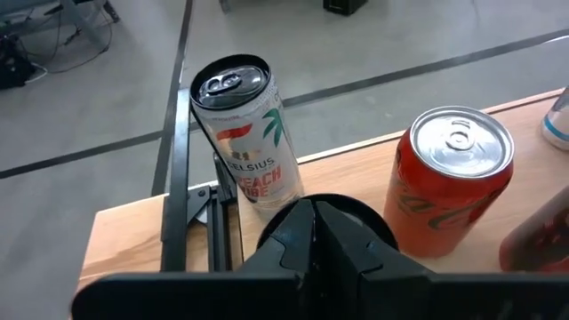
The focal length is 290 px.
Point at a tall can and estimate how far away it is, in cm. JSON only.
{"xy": [453, 164], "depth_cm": 15.6}
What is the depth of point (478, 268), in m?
0.233
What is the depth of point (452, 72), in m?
1.621
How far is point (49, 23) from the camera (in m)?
2.674
